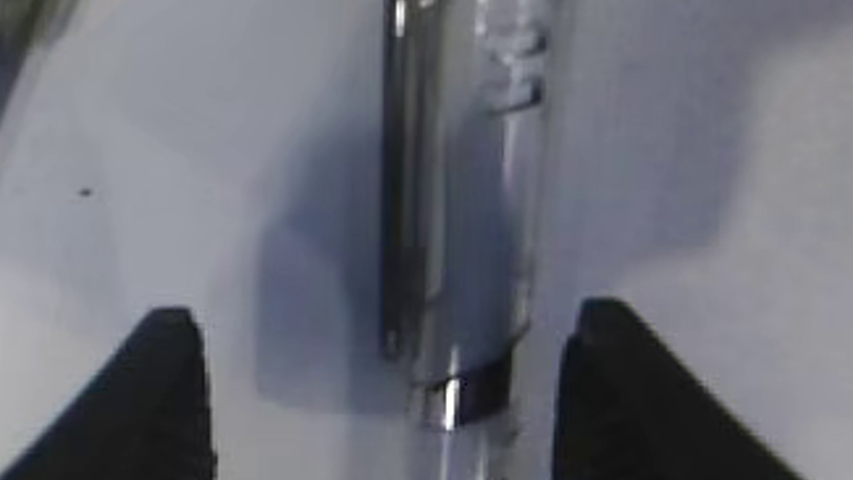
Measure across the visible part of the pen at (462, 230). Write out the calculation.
Actual span ~ 1.4 cm
Edges: (385, 224), (534, 237)
Span in pixels = sqrt((534 - 385)**2 + (237 - 224)**2) = 150 px
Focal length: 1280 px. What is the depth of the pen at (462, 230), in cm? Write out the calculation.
Distance = focal length * actual span / span in pixels = 1280 * 1.4 / 150 = 11.9 cm
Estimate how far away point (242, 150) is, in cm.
12.6
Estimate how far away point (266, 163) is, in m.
0.126
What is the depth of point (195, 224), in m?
0.128
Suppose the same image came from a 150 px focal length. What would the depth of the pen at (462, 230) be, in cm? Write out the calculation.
Distance = focal length * actual span / span in pixels = 150 * 1.4 / 150 = 1.4 cm
